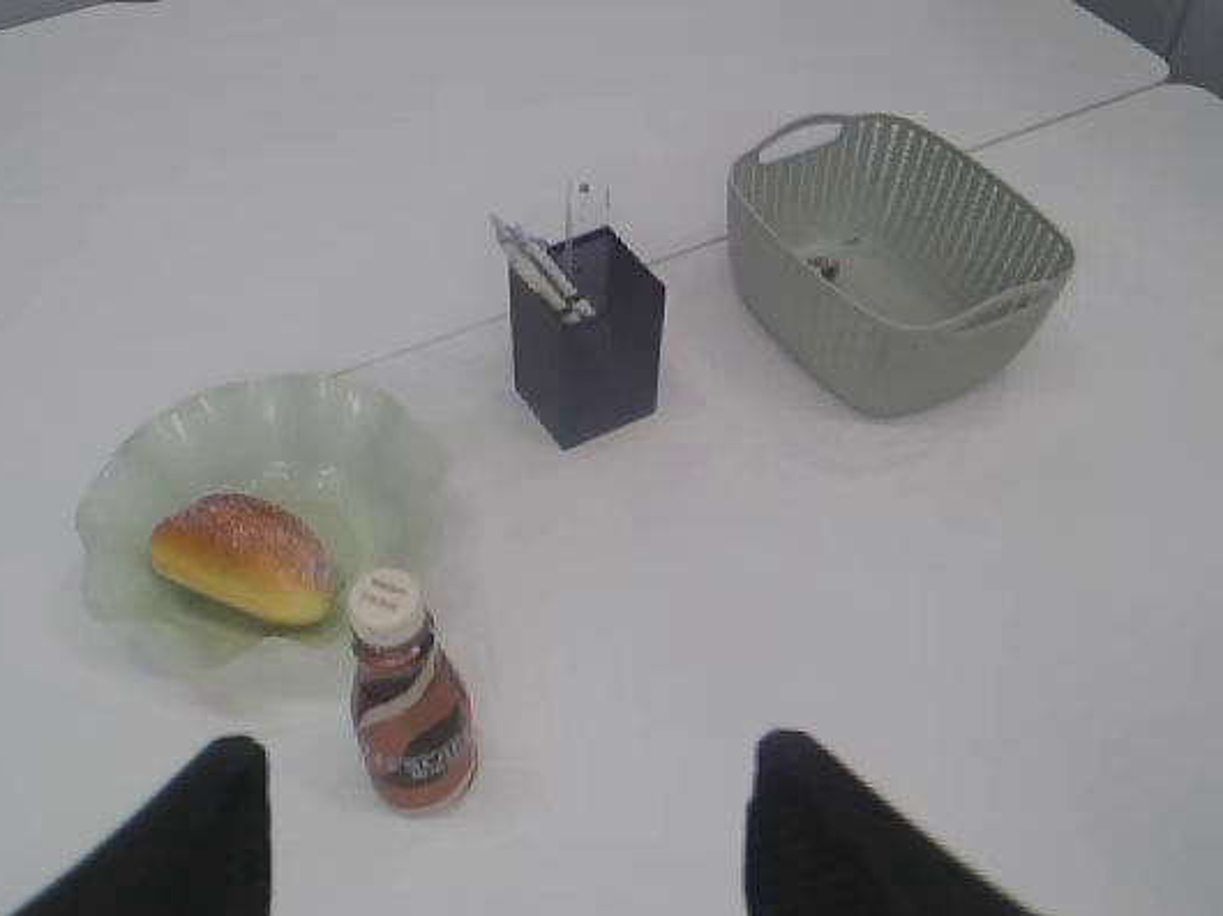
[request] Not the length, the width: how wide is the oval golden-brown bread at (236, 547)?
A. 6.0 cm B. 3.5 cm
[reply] A.
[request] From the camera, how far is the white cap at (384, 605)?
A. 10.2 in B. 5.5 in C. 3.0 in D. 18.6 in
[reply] D.
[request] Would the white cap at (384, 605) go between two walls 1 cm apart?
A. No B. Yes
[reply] A.
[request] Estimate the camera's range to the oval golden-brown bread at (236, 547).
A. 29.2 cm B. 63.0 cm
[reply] B.
